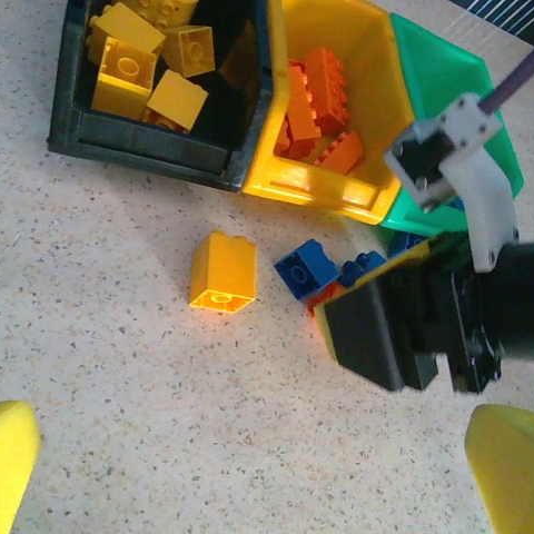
- Which of right or left would make the claim 'the yellow brick seen at (x=125, y=80) isn't on the gripper's ___' the truth, judging by the camera view?
= right
- Tap the orange brick seen at (x=339, y=158) on its right side, camera view. Does the orange brick seen at (x=339, y=158) end up closer or farther, relative to the yellow lego seen at (x=224, y=275)?
= closer
- Loading items starting from the right side of the image, is the orange brick seen at (x=339, y=158) loaded before or after the yellow lego seen at (x=224, y=275)?
= before
